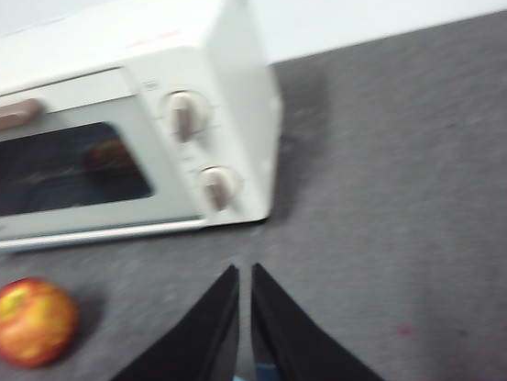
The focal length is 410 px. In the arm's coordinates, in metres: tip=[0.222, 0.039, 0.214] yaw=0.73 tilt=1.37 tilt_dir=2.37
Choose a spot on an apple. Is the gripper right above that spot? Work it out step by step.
Apple: pixel (28, 320)
Where the gripper would land: below the image
Gap right in the image ≈ -0.225 m
Gap up in the image ≈ 0.131 m
Image right, in the arm's axes = (cos(yaw), sin(yaw)) = (cos(0.73), sin(0.73)) = (0.745, 0.667)
Image up, in the arm's axes = (-sin(yaw), cos(yaw)) = (-0.667, 0.745)
Move = gap right * image right + gap up * image up = -0.225 * (0.745, 0.667) + 0.131 * (-0.667, 0.745) = (-0.255, -0.052) m
Goal = tip + move = (0.222, 0.039) + (-0.255, -0.052) = (-0.033, -0.013) m
Distance to move = sqrt((-0.255)^2 + (-0.052)^2) = 0.260 m
Lined up (within 0.02 m)? 0.260 >= 0.02, so no
